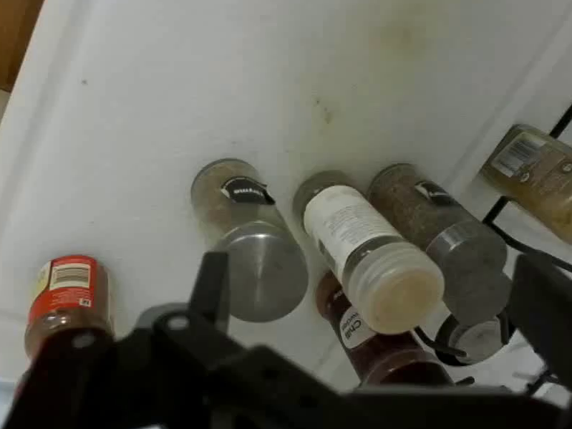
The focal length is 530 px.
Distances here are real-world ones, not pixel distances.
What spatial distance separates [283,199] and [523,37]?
0.577ft

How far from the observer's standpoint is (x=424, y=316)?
10.40 inches

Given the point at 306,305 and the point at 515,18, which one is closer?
the point at 515,18

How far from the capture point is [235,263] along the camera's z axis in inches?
9.04

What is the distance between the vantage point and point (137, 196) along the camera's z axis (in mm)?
299

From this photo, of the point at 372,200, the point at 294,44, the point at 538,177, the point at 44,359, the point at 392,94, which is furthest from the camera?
the point at 538,177

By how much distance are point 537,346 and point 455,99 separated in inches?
8.60

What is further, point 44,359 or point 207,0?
point 207,0

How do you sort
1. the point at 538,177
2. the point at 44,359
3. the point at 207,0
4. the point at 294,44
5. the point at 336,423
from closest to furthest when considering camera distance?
the point at 336,423, the point at 44,359, the point at 207,0, the point at 294,44, the point at 538,177

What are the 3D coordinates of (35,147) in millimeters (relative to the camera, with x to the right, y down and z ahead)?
(-131, -35, 270)

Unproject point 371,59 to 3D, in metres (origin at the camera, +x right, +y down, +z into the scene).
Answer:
(0.048, -0.088, 0.300)

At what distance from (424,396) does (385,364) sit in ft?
0.692

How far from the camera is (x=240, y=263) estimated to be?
23.0 centimetres

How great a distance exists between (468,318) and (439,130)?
0.120 m

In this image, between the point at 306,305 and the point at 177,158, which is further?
the point at 306,305

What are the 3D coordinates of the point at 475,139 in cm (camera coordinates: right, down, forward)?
(12.5, -5.0, 35.3)

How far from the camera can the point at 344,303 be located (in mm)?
344

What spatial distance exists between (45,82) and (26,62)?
12 millimetres

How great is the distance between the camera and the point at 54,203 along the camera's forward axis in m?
0.287

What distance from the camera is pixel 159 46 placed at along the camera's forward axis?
26.3 centimetres

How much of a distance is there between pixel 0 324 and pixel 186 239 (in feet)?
0.410

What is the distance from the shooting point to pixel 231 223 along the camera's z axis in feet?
0.794

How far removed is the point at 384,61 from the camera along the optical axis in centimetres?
30.3
